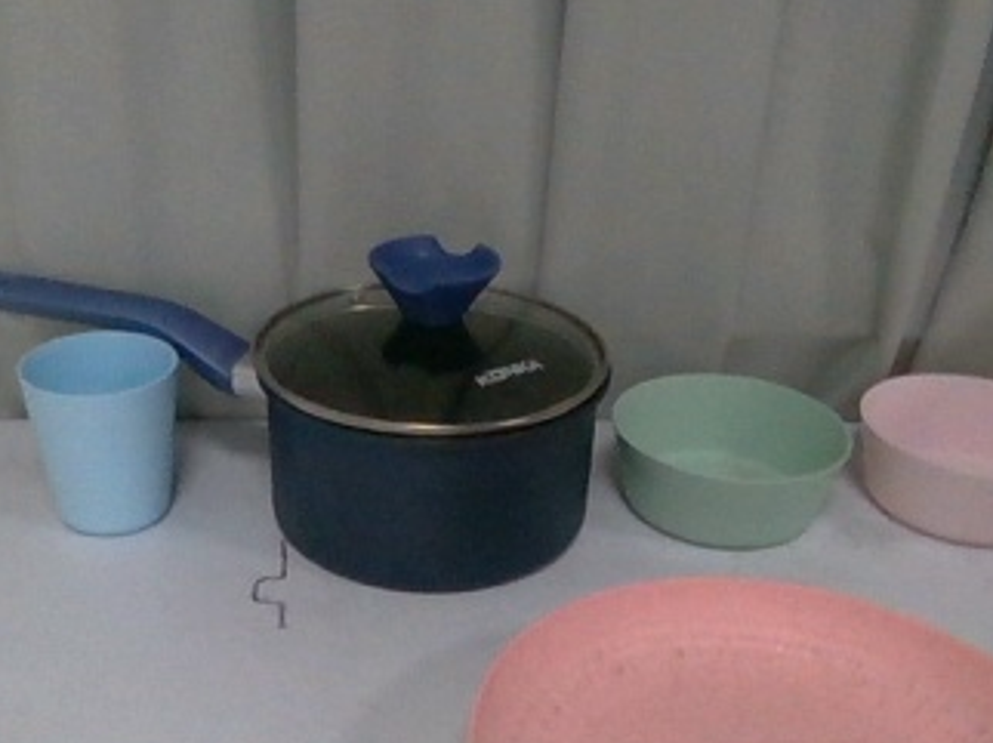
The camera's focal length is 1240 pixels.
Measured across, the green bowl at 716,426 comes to 11.2 cm.
